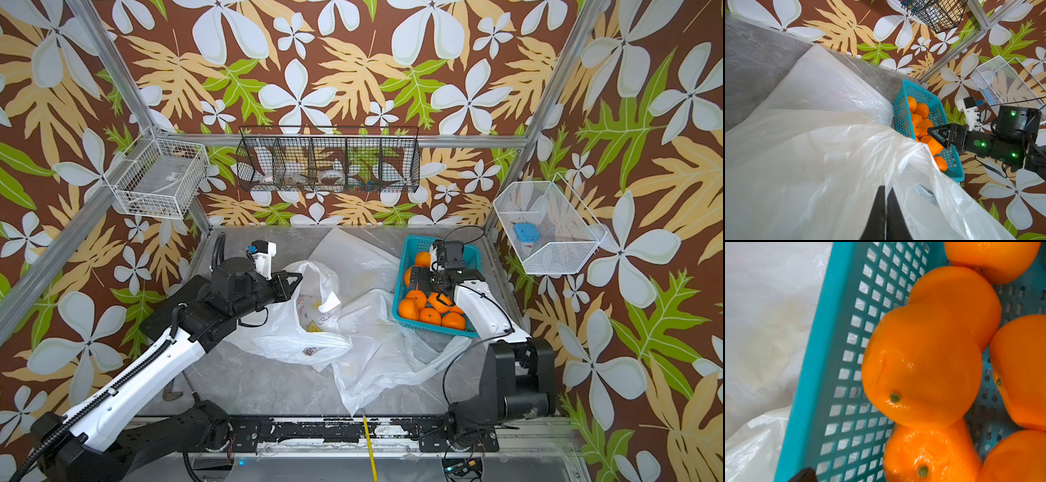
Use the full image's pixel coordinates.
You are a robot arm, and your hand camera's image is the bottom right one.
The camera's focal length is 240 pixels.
Estimate the distance between the camera and the teal perforated basket at pixel column 827, row 336.
(1) 210 mm (2) 145 mm
2
Estimate how far from the lens point column 829, row 293 is.
(1) 147 mm (2) 90 mm
1
Is point column 952, row 414 or point column 922, row 453 the nearer one?
(1) point column 952, row 414 (2) point column 922, row 453
1
How much further away from here is point column 809, row 259 than point column 1003, row 304?
(1) 56 mm (2) 93 mm
1
